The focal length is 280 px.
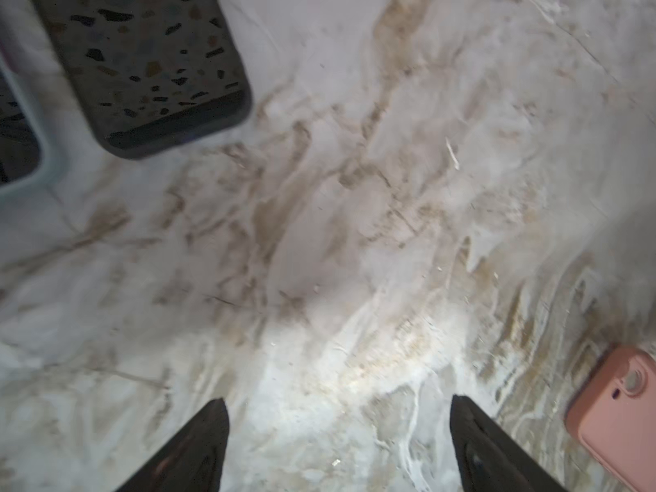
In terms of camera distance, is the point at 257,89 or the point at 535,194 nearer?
the point at 257,89

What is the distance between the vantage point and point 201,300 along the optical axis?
148mm

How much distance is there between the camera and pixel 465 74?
0.166m

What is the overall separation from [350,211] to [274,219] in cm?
4.2

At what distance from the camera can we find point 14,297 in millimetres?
137

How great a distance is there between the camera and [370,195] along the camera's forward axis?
16.0 centimetres

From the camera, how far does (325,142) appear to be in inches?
6.11

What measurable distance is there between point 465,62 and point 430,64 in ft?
0.076

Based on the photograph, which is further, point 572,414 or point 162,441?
point 572,414

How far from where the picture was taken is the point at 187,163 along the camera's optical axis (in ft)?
0.477

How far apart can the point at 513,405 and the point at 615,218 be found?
140 millimetres

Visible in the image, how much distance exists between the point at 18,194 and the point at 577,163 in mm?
312

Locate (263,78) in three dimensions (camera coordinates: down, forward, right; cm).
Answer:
(-8.1, 15.0, -3.3)

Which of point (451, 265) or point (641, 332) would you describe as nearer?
point (451, 265)

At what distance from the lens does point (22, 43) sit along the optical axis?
5.27 inches

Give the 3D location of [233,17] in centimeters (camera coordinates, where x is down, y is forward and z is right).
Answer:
(-10.7, 14.7, -4.7)

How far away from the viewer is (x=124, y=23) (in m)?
0.131

